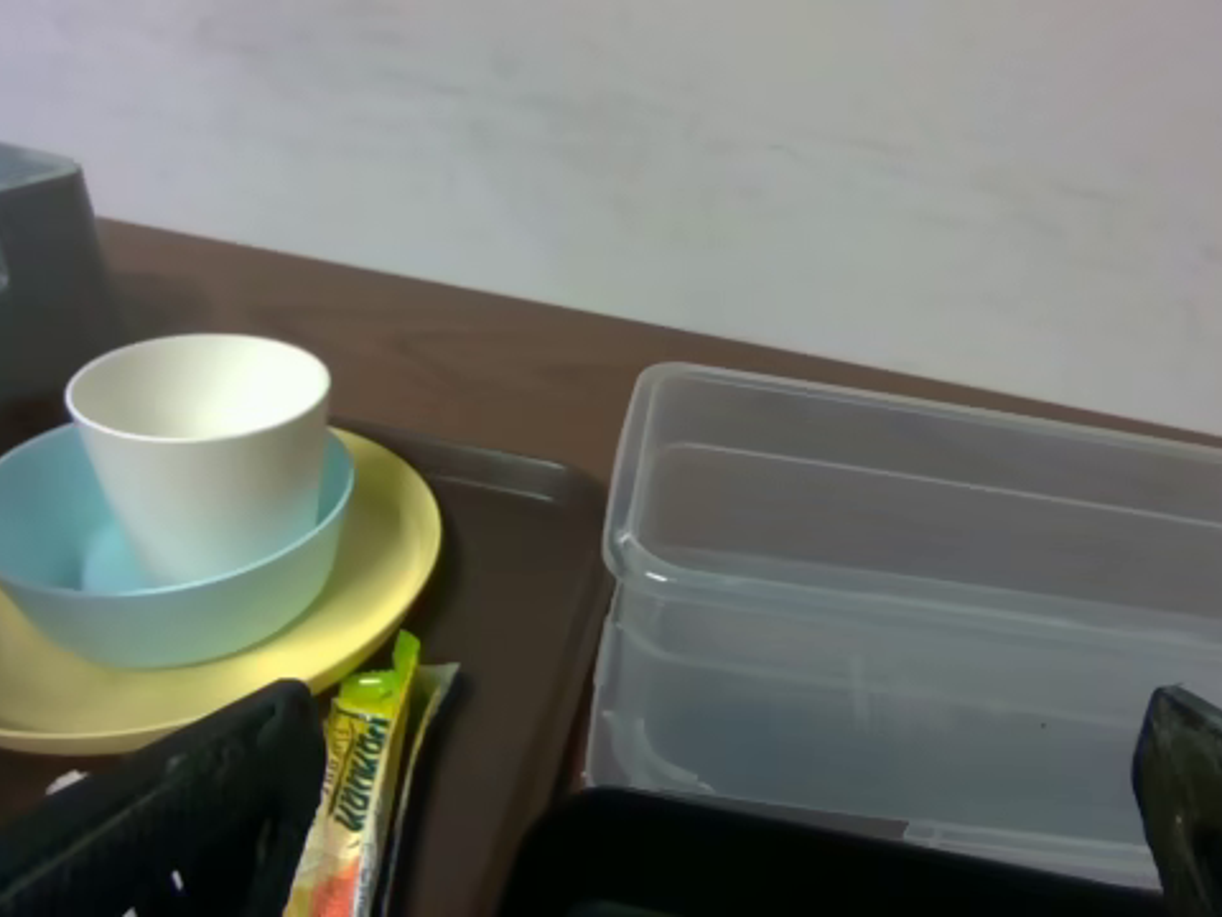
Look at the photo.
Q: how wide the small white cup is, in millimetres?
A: 73 mm
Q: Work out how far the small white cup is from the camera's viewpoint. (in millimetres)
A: 296 mm
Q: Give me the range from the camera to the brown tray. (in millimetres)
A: 345 mm
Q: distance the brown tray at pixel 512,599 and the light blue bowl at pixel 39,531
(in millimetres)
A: 166 mm
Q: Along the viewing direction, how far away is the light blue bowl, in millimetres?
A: 285 mm
